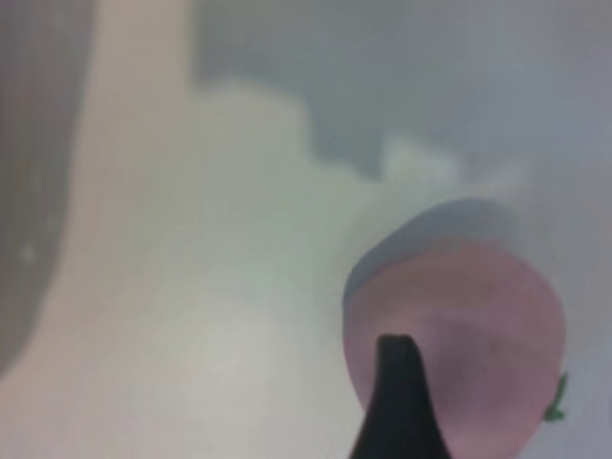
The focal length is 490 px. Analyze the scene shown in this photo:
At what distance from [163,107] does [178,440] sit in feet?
0.411

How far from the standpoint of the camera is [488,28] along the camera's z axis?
0.560 feet

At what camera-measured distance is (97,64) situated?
6.44 inches

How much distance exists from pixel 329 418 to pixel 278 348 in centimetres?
3.4

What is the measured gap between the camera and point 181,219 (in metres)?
0.172

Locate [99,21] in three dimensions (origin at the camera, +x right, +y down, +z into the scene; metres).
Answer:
(-0.068, -0.065, 0.162)

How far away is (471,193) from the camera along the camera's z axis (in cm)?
17.7

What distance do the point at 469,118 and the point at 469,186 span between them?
0.024 meters

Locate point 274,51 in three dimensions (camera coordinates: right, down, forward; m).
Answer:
(-0.012, -0.057, 0.167)

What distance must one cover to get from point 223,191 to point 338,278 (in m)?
0.053

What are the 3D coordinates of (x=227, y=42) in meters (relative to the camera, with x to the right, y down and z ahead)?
(-0.028, -0.059, 0.165)

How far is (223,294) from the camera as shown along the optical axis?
0.180m

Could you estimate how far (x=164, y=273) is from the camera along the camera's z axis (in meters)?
0.177

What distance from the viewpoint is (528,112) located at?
174 millimetres

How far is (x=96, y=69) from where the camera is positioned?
164 millimetres

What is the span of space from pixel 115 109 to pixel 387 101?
3.64 inches

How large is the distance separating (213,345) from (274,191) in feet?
0.205

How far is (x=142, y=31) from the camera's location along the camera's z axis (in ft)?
0.535
